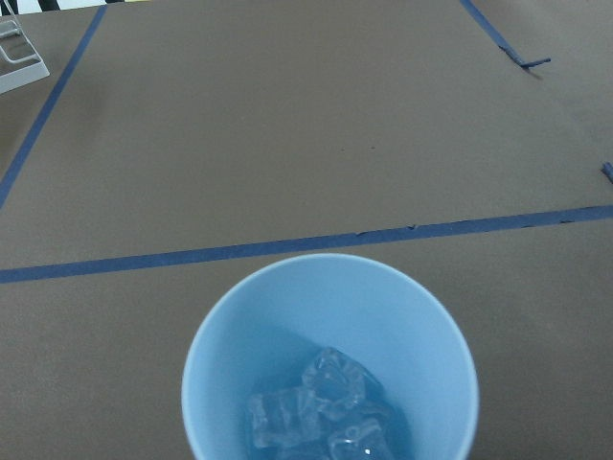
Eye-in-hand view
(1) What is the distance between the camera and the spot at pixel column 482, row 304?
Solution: 0.225 m or so.
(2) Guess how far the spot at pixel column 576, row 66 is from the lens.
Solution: About 0.367 m.
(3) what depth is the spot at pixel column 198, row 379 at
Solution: Close to 0.126 m.
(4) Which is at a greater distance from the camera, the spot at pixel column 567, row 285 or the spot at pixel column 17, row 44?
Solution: My answer is the spot at pixel column 17, row 44.
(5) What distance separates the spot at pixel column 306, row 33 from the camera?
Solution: Maybe 0.437 m.
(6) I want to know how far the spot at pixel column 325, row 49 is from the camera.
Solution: Approximately 0.412 m.
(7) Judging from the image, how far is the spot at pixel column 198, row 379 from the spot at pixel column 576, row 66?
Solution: I'd say 0.393 m.
